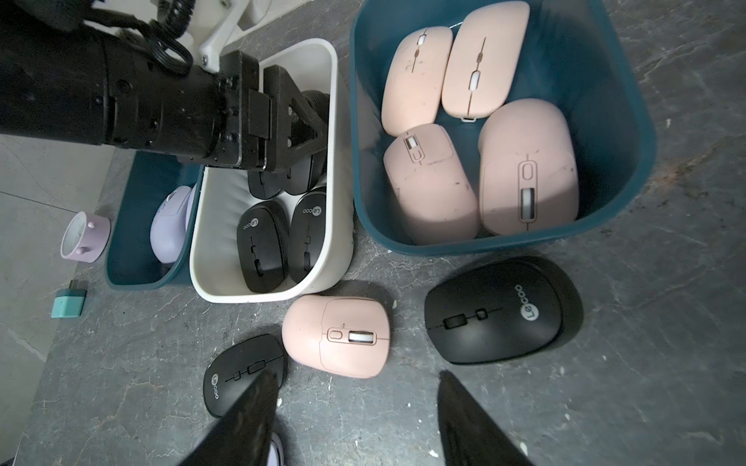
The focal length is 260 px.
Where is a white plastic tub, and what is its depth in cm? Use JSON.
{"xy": [309, 59], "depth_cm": 27.6}
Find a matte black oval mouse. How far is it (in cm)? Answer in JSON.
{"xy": [262, 224], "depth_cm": 27.5}
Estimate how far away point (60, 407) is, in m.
0.41
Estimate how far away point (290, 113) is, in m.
0.20
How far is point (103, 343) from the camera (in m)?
0.40
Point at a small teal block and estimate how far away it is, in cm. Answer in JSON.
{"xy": [71, 298], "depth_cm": 44.8}
